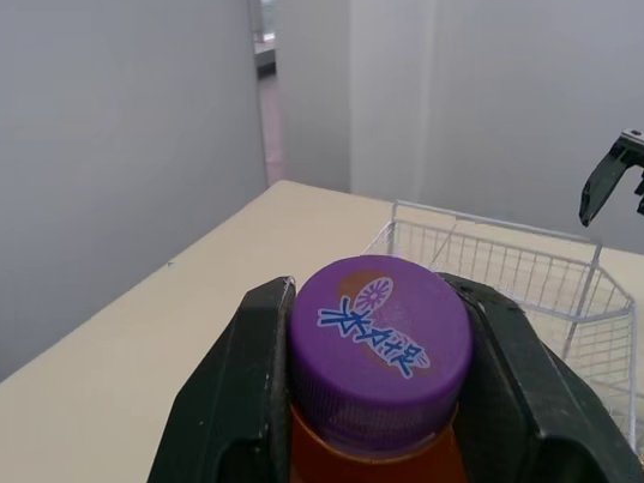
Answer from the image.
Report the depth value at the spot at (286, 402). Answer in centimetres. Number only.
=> 7.1
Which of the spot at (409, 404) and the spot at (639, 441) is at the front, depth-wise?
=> spot at (409, 404)
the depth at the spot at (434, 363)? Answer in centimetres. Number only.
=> 7.0
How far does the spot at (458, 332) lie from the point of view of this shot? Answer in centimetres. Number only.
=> 7.4
